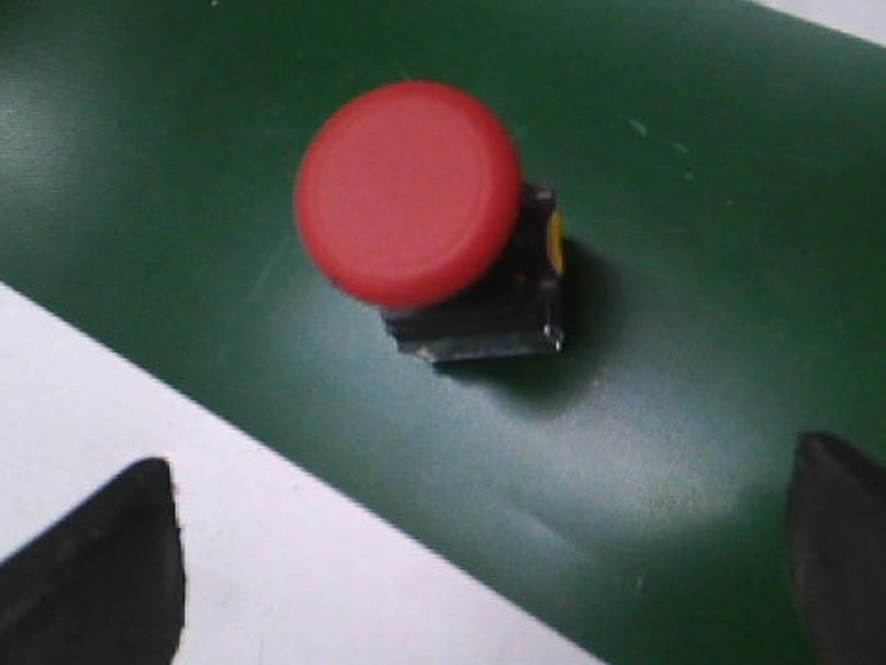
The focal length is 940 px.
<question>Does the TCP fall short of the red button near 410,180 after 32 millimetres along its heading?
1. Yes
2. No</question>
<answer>1</answer>
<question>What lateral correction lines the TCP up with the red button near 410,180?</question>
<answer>Left by 1.4 centimetres.</answer>
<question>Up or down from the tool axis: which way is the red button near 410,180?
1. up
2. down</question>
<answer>1</answer>
